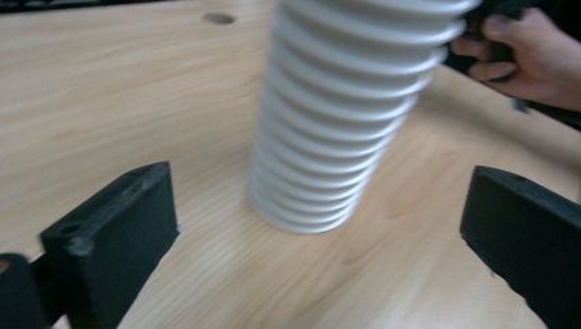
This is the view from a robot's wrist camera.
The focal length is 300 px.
How far back is the spot at 525,107 relative to the spot at 140,70, as seen by the camera? Answer in inches. Number only.
4.6
I wonder if the spot at 282,247 is further away from the camera than the spot at 32,34.
nope
Please compute the straight-line distance between the spot at 140,70 and the spot at 221,161. Answer in inches. Number only.
6.5
From where this photo was taken, how far away is the spot at 48,85? Answer in inches. Number only.
11.1
